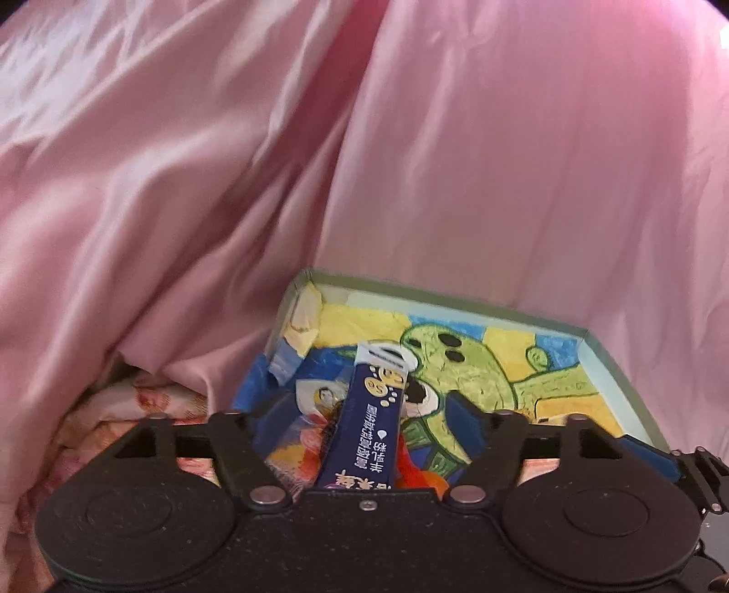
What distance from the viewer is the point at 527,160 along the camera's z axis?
0.251 meters

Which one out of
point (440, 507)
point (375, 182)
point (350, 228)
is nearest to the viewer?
point (440, 507)

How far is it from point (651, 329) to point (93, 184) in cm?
62.5

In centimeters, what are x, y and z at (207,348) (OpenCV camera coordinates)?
(-10.9, 2.2, 21.2)

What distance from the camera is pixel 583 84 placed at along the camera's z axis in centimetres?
21.1

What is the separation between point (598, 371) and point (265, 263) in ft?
1.195

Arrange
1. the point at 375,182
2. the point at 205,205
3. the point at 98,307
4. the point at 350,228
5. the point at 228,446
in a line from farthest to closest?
1. the point at 350,228
2. the point at 375,182
3. the point at 205,205
4. the point at 98,307
5. the point at 228,446

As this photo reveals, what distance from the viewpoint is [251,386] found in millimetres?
181

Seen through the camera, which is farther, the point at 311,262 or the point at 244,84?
the point at 311,262

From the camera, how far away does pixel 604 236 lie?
0.312 m

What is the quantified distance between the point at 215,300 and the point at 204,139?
123 mm

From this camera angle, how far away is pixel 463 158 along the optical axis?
251mm

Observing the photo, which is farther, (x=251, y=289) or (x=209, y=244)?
(x=251, y=289)

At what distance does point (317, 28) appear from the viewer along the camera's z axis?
189 millimetres

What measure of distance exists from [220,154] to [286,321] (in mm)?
139

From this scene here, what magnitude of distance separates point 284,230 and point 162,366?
5.89 inches

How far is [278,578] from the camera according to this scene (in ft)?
0.129

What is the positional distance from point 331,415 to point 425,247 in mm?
174

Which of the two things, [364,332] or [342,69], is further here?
[364,332]

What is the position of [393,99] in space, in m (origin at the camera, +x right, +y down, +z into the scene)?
(0.019, -0.167, 0.225)

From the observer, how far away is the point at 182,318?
0.198 metres

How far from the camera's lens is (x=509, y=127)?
232mm

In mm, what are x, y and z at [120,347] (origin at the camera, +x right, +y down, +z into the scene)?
(-148, 19, 164)
